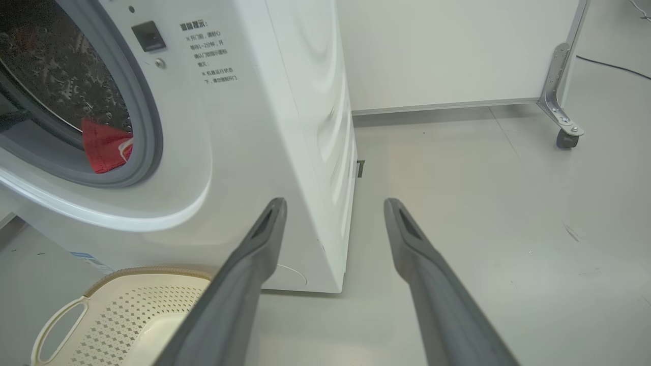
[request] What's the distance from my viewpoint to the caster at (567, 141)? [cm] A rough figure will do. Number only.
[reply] 67
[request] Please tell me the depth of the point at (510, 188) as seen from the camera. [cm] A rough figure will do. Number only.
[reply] 63
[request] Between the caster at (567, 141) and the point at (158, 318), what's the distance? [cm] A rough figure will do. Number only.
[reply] 114
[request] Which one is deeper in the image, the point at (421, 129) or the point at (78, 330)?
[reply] point at (421, 129)
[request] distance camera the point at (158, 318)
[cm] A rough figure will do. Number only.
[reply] 54
